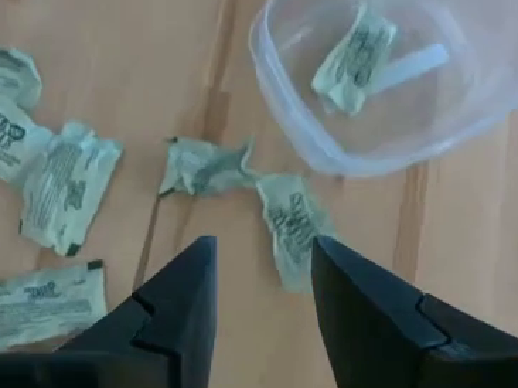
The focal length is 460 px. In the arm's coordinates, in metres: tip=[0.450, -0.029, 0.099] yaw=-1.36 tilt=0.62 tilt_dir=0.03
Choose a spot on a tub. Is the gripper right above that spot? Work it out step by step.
Tub: at (411, 44)
Spot straight below the gripper: (223, 280)
Error right in the picture ≈ 0.102 m
Error up in the picture ≈ 0.127 m
Picture right, in the arm's axes = (cos(yaw), sin(yaw)) = (cos(-1.36), sin(-1.36)) = (0.209, -0.978)
Picture up, in the arm's axes = (-sin(yaw), cos(yaw)) = (0.978, 0.209)
Move = error right × picture right + error up × picture up = 0.102 × (0.209, -0.978) + 0.127 × (0.978, 0.209) = (0.146, -0.073) m
New position = tip + move = (0.450, -0.029) + (0.146, -0.073) = (0.596, -0.102) m
Length of the move = √(0.146² + (-0.073)²) = 0.163 m
Lined up (within 0.02 m)? 0.163 ≥ 0.02, so no
